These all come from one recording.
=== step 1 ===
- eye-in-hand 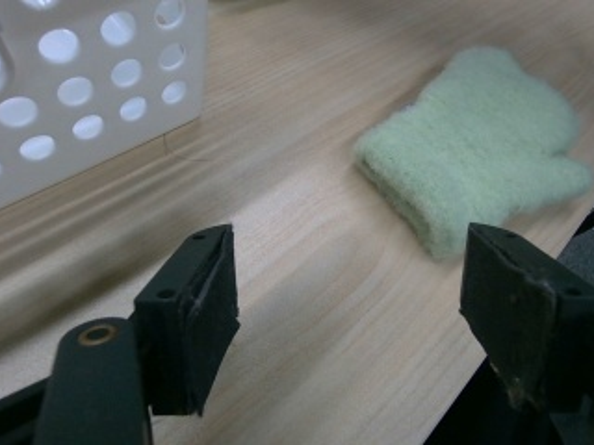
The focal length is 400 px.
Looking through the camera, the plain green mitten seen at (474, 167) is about 0.169 m away.
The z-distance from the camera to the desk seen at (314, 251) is 0.146 m.
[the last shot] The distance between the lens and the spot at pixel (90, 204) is 0.138 m.
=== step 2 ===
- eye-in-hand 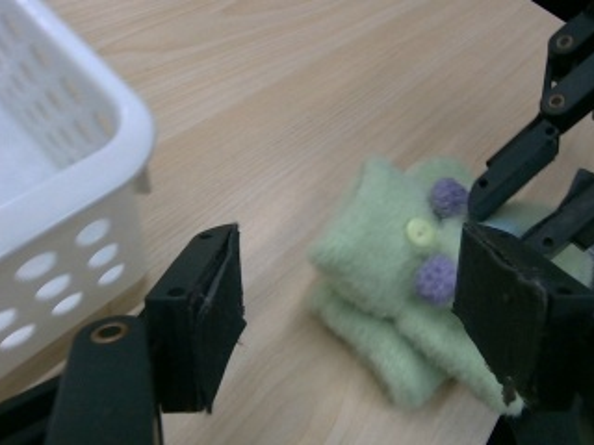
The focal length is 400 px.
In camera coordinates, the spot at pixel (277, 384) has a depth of 0.148 m.
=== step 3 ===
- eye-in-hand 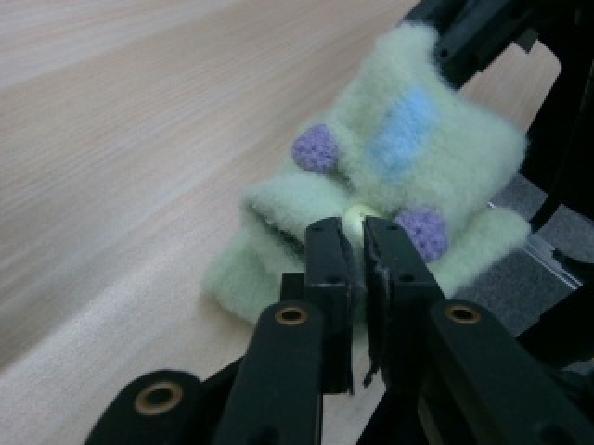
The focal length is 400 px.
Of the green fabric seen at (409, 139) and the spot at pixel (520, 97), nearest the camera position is the green fabric seen at (409, 139).
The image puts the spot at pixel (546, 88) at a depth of 0.319 m.
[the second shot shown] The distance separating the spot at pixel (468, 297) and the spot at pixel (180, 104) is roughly 0.173 m.
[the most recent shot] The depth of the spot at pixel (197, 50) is 0.212 m.
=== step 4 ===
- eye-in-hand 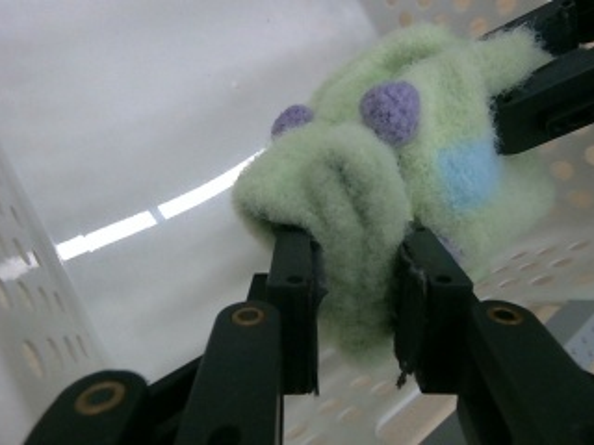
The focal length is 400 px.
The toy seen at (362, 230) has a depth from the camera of 0.091 m.
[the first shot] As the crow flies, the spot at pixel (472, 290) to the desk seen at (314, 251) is 0.066 m.
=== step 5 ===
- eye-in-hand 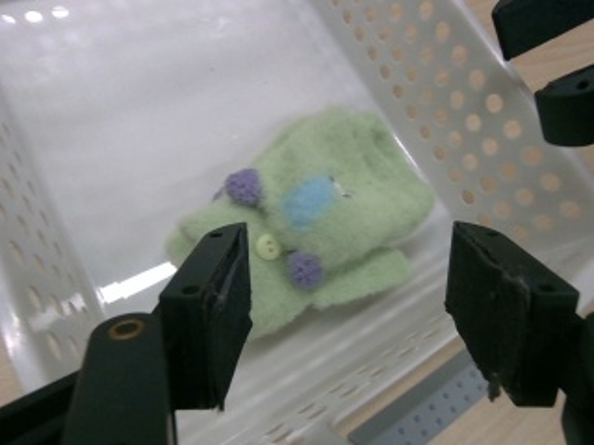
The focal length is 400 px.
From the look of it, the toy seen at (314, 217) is 0.165 m from the camera.
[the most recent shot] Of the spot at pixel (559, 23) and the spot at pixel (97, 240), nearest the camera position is the spot at pixel (559, 23).
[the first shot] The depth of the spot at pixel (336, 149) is 0.171 m.
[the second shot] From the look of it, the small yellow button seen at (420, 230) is 0.144 m from the camera.
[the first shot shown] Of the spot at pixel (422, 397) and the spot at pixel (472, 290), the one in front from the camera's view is the spot at pixel (472, 290).
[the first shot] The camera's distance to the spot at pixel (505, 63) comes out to 0.203 m.
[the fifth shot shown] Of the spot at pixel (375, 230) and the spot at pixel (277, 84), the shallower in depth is the spot at pixel (375, 230).
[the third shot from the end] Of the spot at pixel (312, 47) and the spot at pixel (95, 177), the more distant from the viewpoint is the spot at pixel (312, 47).
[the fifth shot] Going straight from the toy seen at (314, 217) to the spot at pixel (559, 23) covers 0.118 m.
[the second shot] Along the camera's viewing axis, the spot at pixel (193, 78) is 0.222 m out.
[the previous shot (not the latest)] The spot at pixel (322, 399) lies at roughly 0.159 m from the camera.
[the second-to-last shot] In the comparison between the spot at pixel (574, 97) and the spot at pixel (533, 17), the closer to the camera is the spot at pixel (574, 97).
